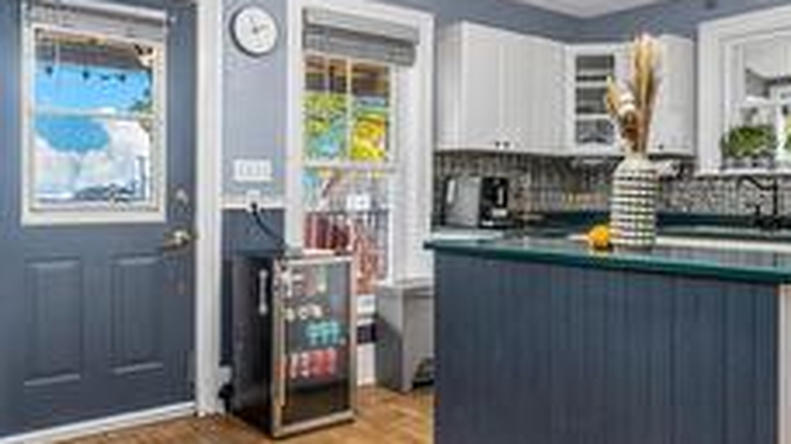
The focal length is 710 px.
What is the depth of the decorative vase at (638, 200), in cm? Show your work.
Endpoints: (637, 154), (631, 247)
Actual span ≈ 33.6 cm
Span in pixels = √((637 - 631)² + (247 - 154)²) = 93 px
Distance = focal length · actual span / span in pixels = 710 · 33.6 / 93 = 256.5 cm
